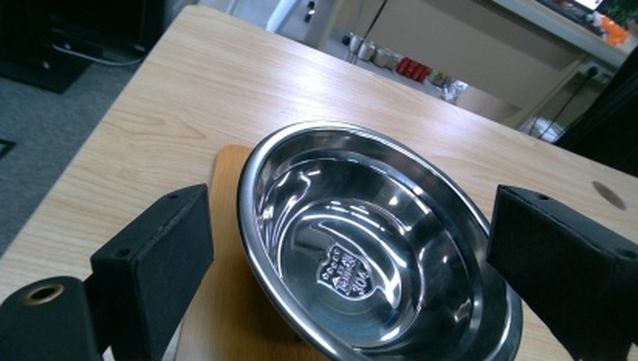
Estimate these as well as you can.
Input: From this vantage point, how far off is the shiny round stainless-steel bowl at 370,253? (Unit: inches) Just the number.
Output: 7.4
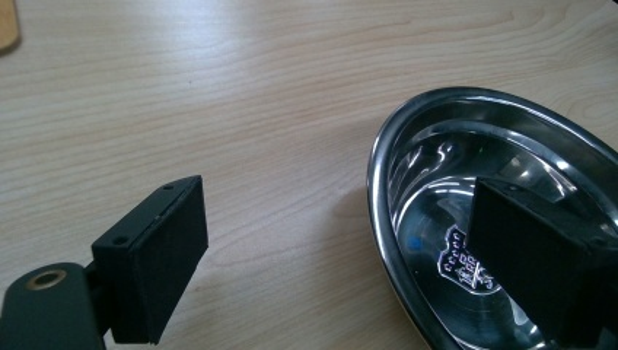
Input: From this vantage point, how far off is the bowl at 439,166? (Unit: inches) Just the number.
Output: 6.3
